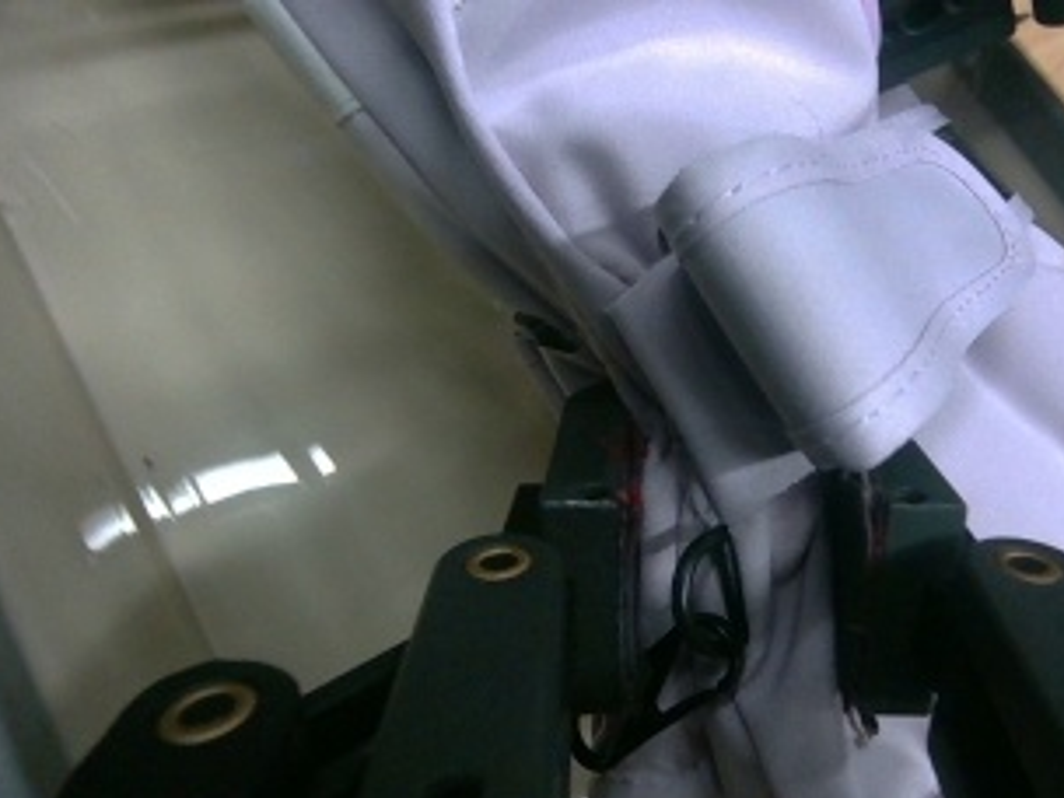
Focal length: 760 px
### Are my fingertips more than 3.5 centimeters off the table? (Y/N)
Y

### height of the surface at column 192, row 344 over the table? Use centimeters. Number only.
0.0

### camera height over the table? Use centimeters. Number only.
16.8

